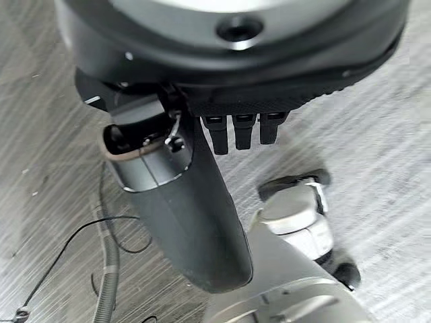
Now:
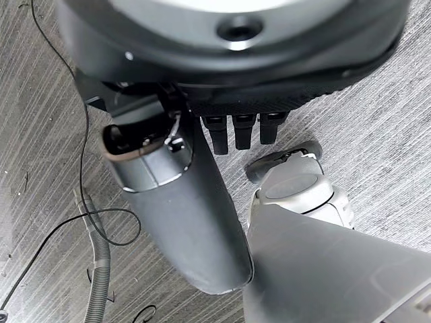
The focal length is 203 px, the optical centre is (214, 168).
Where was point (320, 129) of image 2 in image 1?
[331, 159]
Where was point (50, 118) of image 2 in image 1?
[77, 126]
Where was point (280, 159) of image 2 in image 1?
[292, 183]
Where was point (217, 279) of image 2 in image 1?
moved
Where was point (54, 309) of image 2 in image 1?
[51, 313]
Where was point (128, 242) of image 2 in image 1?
[137, 251]
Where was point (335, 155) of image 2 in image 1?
[344, 184]
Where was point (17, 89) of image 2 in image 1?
[49, 95]
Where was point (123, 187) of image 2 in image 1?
on the gripper
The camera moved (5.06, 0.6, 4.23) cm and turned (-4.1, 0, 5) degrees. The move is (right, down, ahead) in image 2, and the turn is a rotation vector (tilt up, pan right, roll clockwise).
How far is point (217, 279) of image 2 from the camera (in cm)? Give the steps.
In image 1: it moved, so can't triangulate
Estimated depth ~ 10.4 cm
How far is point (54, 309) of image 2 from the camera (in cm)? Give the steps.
In image 1: (51, 313)
Lens distortion: small
With the camera's turn undone = (51, 313) rotated by (4.1, 0, -5) degrees = (71, 305)
Parallax in x = 71 - 54 = 17 px
Pixels from centre = 71 - 214 = -143 px
Depth = (focal length * move right - pixels from centre * move ahead) / parallax = (203 * 5.06 - (-143) * 4.23) / 17 = (1027.18 - (-604.89)) / 17 = 1632.07 / 17 = 96.0 cm
